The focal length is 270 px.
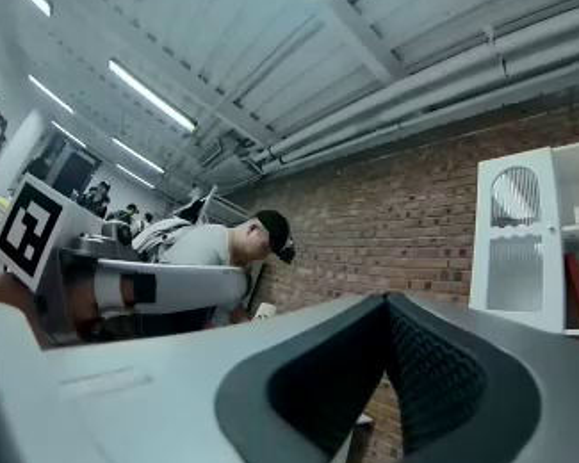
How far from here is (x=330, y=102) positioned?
2311 mm

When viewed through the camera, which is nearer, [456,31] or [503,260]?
[503,260]

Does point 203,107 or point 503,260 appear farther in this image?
point 203,107

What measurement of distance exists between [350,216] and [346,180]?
1.269 feet

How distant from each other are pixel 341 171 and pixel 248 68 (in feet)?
4.311

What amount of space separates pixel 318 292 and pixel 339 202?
736 millimetres

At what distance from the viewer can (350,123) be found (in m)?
1.976

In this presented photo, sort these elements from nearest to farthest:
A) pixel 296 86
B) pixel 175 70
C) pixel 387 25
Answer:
pixel 387 25
pixel 296 86
pixel 175 70

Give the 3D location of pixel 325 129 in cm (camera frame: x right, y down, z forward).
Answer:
(25.9, -82.5, 210.0)

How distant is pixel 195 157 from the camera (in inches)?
176.40

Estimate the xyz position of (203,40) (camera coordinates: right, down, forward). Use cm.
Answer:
(-90.9, -166.2, 219.1)

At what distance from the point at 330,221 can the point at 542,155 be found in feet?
5.409

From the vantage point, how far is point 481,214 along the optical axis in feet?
2.710

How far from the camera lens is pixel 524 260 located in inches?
25.49

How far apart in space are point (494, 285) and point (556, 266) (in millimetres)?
214

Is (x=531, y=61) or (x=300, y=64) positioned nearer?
(x=531, y=61)

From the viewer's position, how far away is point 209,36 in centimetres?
212.4

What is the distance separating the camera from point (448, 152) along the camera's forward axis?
4.663 ft

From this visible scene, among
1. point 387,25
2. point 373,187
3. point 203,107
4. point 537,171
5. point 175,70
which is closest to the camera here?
point 537,171

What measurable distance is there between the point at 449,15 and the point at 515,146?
3.056 feet

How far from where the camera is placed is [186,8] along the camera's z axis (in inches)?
74.64

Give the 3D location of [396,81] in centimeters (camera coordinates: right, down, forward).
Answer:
(67.8, -102.1, 154.1)

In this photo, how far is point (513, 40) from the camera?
2.433 feet
